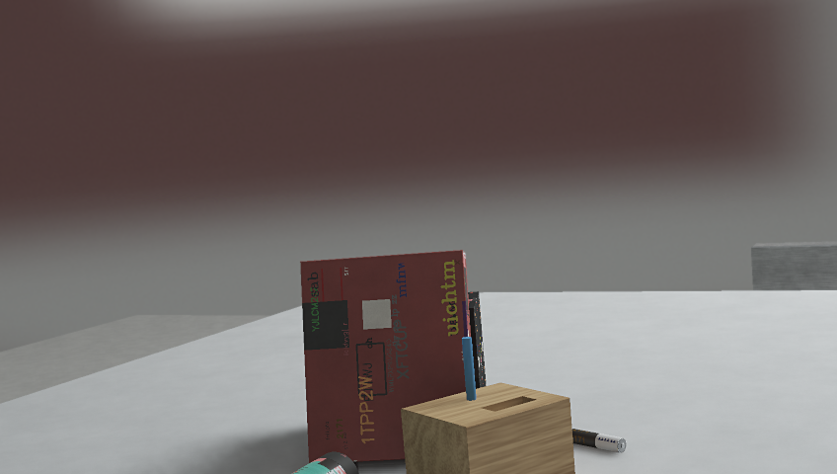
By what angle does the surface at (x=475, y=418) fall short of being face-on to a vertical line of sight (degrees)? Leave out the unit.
0
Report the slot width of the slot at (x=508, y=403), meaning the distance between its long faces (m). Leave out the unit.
0.014
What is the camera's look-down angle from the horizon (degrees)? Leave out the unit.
5
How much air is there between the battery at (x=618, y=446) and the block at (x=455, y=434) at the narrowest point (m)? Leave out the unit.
0.053
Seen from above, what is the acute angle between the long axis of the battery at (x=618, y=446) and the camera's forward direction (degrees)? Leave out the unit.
42
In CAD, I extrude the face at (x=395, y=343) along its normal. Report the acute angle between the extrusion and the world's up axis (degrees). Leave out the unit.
77
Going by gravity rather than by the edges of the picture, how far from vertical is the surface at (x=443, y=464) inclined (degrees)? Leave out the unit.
0
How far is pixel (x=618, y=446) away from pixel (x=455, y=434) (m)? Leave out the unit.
0.151
